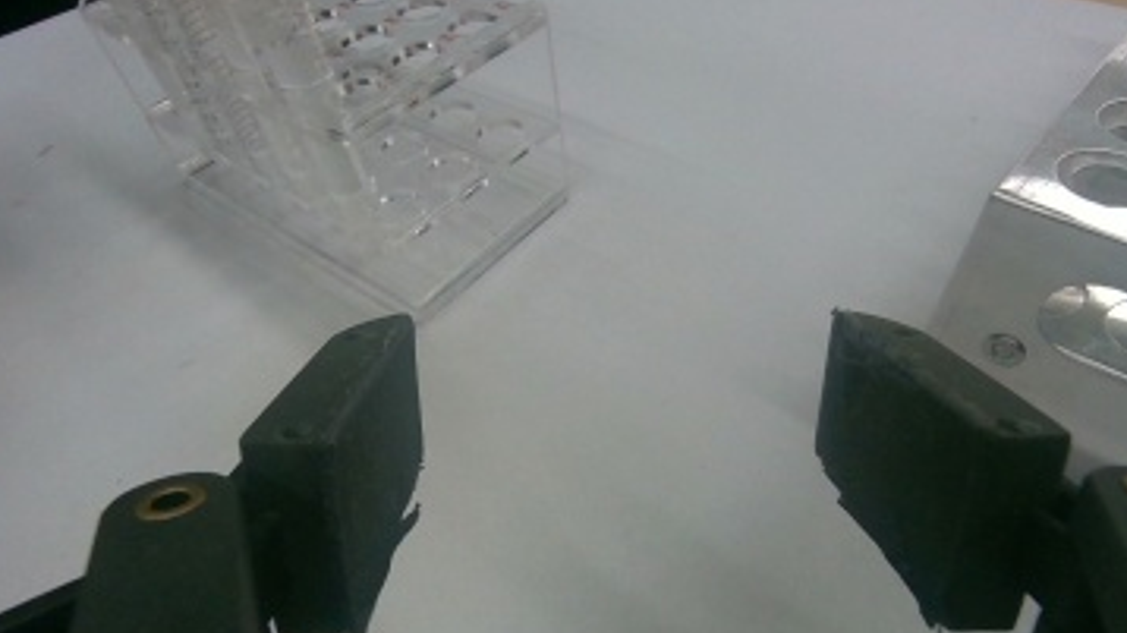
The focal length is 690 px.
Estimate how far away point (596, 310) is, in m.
0.227
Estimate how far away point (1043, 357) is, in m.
0.149
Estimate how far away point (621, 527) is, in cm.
17.8
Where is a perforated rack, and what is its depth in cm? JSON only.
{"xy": [354, 108], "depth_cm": 18.3}
